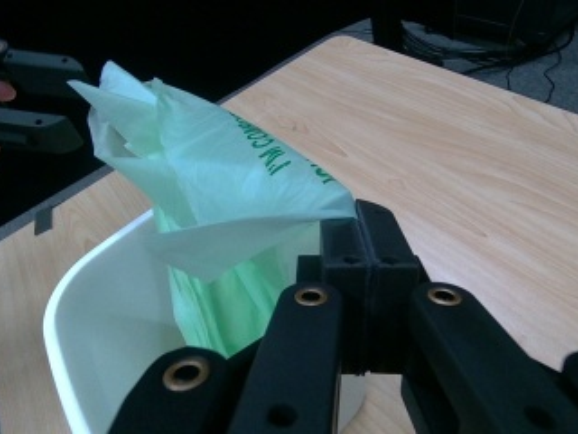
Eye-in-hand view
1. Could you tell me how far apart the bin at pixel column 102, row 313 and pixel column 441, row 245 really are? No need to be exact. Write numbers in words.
Twenty-six centimetres.
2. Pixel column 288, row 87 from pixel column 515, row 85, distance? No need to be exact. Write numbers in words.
One hundred eighteen centimetres.
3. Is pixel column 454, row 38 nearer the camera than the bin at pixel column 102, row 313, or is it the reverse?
The bin at pixel column 102, row 313.
